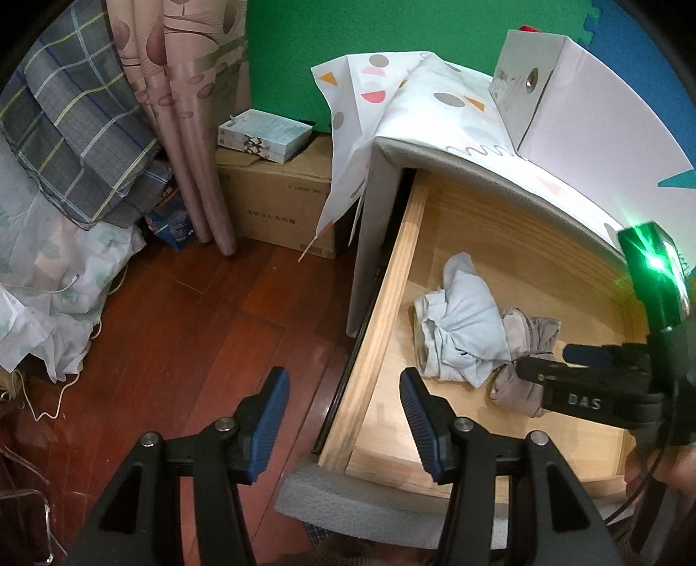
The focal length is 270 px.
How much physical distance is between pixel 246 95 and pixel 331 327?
575mm

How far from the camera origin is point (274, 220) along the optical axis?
0.56 m

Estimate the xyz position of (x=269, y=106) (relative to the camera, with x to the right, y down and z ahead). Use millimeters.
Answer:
(-175, -453, 490)

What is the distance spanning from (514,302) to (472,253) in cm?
7.4

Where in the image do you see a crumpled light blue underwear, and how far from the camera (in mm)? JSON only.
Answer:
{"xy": [465, 322], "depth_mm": 195}

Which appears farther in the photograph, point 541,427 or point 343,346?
point 343,346

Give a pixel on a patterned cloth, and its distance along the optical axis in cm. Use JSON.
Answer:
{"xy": [378, 100], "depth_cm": 30.5}

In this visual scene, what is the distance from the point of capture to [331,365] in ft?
1.74

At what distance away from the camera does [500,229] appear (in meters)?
0.28

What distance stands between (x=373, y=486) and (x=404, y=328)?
0.15 m

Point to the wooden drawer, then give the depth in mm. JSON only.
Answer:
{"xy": [383, 314], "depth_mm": 159}

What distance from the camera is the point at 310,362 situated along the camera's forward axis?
531mm

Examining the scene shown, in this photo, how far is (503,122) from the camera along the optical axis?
0.18 m

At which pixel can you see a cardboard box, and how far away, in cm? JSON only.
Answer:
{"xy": [278, 204], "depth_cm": 51.3}

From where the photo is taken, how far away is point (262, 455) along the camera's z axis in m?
0.07

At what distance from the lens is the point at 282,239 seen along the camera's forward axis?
2.038 feet

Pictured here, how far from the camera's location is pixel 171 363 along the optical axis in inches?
19.92

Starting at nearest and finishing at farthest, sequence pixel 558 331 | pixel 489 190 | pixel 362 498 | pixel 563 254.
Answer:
1. pixel 362 498
2. pixel 489 190
3. pixel 558 331
4. pixel 563 254

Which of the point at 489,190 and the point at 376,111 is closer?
the point at 489,190

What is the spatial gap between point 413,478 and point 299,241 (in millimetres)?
559

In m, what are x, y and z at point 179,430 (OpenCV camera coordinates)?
(-0.349, 0.279, 0.442)

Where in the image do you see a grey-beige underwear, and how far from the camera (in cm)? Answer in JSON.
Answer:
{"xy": [522, 348], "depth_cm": 18.9}

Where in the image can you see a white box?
(565, 100)
